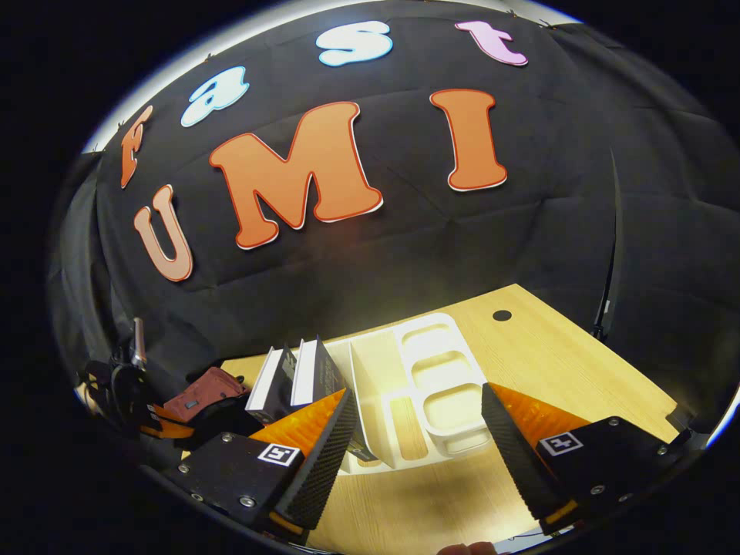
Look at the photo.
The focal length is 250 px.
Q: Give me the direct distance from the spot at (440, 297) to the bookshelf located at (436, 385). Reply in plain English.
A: ~42.3 cm
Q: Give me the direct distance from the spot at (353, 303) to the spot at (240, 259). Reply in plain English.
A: ~32.1 cm
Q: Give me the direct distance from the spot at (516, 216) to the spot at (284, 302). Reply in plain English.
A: ~66.6 cm
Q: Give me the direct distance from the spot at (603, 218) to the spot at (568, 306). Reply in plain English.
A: ~38.3 cm
